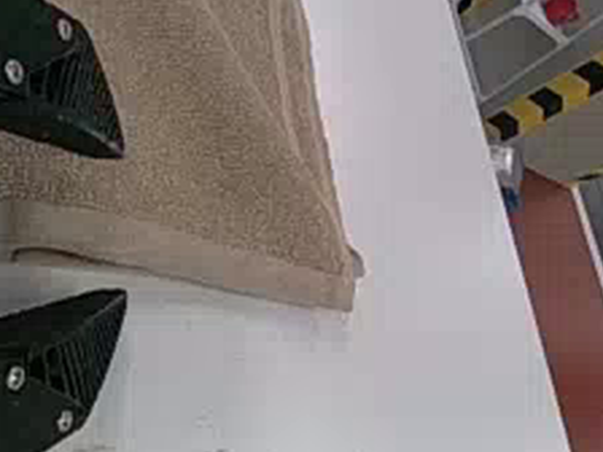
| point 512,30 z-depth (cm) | 230 |
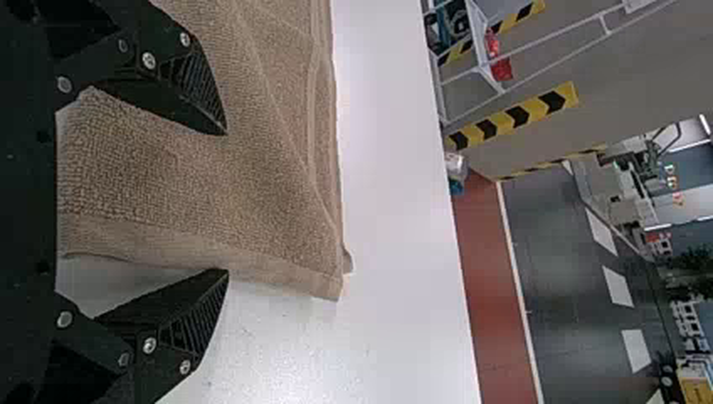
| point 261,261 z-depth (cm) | 20 |
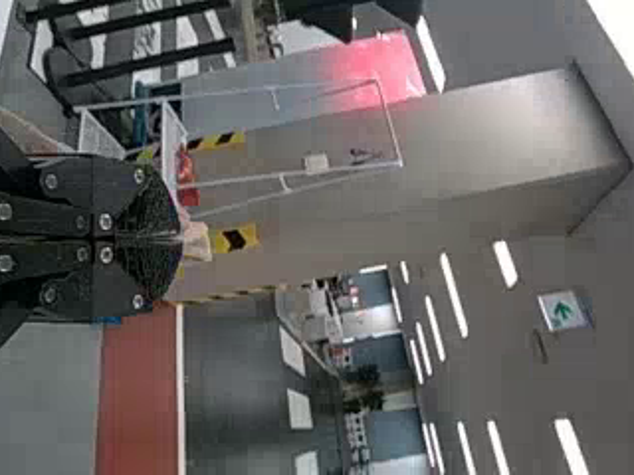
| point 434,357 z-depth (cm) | 890 |
